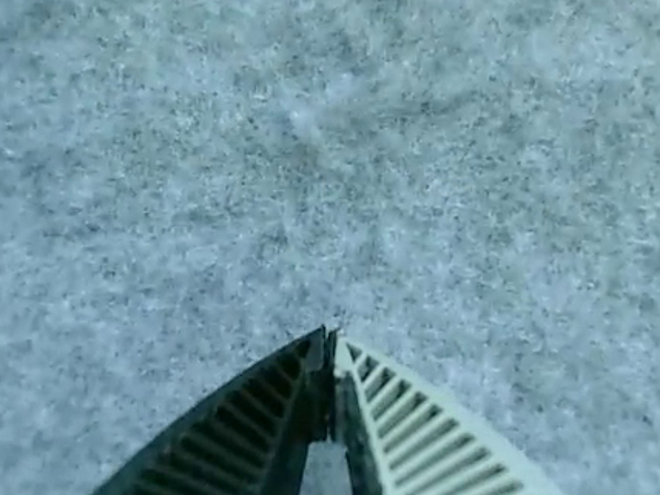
How far is point (580, 267) from where the picture was taken? Use cm. No need to be exact. Number only.

12

Camera distance of point (10, 158)? Use cm. No need to be exact. Number only.

14

Is point (469, 76) less than 20 cm out from the lens? Reply YES or NO.

YES

Of point (113, 383) and point (238, 447), which one is farther from the camera?

point (113, 383)

Checking: how far is point (574, 13) from my camera right now? Use cm. No need to be exact. Number only.

13

How much distance separates the camera from point (429, 312)? Use cm. No need to be exact. Number only.

13

